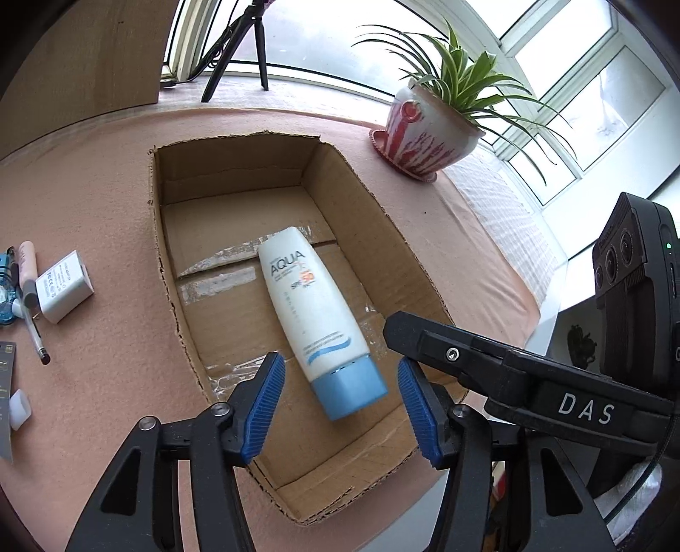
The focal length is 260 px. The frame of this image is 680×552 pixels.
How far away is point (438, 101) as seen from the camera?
288 millimetres

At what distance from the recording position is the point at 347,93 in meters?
0.545

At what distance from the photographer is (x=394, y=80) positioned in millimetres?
602

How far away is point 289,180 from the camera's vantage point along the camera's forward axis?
25.5cm

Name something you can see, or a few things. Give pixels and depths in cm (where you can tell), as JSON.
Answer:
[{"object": "white charger", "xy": [64, 291]}, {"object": "white AQUA sunscreen tube", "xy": [317, 323], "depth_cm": 16.0}, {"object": "pen", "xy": [30, 323]}, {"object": "open cardboard box", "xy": [353, 204], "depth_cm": 22.8}, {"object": "potted plant", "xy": [425, 128], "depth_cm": 32.3}, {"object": "black tripod", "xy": [261, 57]}]

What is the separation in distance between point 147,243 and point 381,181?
318 mm

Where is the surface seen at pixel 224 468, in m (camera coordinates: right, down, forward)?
(-0.029, 0.045, 0.049)

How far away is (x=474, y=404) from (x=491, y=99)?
0.410m

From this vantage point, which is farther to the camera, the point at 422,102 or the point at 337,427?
the point at 422,102

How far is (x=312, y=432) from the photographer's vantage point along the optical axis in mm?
161

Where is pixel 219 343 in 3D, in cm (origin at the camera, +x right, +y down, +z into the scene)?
(-8.3, 3.8, 16.3)

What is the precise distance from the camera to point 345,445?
0.544 feet

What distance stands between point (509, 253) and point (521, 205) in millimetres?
589

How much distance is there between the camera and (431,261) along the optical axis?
32.4cm

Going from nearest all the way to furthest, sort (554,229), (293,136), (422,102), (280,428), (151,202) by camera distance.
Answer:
(151,202) < (280,428) < (293,136) < (422,102) < (554,229)

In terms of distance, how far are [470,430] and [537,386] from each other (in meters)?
0.025

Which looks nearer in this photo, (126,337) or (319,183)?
(126,337)

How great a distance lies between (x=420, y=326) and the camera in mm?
106
